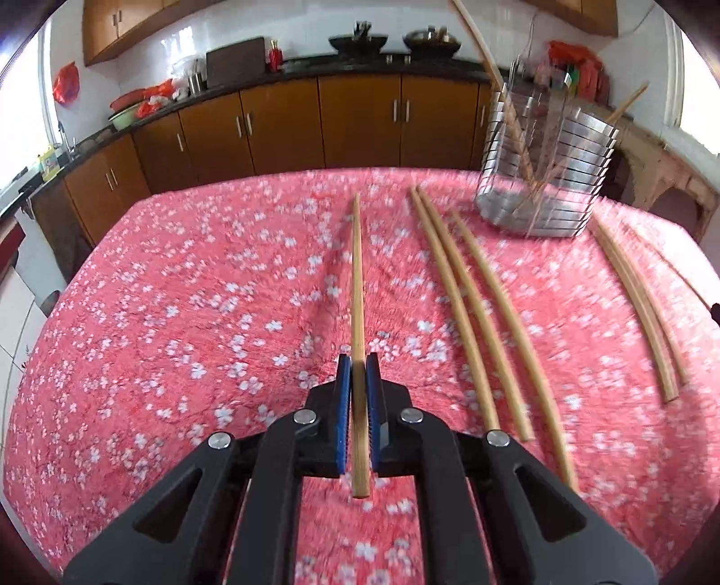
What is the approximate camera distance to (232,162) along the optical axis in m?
1.255

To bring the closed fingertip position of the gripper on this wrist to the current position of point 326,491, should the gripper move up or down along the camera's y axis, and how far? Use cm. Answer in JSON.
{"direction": "down", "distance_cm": 5.8}

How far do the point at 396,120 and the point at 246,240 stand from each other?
1.207 meters

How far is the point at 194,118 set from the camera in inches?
40.67

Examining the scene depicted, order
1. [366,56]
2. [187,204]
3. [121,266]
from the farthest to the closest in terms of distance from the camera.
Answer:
1. [366,56]
2. [187,204]
3. [121,266]

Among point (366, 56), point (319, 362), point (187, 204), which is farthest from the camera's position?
point (366, 56)

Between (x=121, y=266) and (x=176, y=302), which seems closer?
(x=176, y=302)

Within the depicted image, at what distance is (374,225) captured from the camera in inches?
9.67

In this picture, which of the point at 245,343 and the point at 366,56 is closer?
the point at 245,343

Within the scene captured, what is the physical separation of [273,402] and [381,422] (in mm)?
82

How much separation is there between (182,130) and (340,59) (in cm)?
93.7

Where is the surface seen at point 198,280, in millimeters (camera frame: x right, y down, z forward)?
(-135, -10, 205)

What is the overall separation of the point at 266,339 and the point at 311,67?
4.924 ft

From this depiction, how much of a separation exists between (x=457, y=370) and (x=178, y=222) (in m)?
0.327

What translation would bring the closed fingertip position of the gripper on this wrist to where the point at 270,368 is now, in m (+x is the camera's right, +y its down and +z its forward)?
(-0.051, 0.010, 0.021)

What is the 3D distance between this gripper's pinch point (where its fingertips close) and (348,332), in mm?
40

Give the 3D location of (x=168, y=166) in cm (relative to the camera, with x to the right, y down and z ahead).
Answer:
(-110.9, -73.2, 121.5)

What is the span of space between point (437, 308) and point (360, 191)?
0.175 meters

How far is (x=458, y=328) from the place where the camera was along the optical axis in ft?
0.542

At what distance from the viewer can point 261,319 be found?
0.176 meters

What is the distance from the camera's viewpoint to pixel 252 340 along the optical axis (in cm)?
16.5

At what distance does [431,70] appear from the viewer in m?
0.931

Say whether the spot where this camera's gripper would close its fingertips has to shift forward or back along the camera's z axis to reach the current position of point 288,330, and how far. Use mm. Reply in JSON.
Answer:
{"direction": "forward", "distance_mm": 39}

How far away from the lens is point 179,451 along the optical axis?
111 mm

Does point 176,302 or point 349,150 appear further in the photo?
point 349,150

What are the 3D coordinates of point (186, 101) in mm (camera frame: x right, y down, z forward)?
(-887, -982, 965)

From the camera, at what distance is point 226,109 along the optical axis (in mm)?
1030
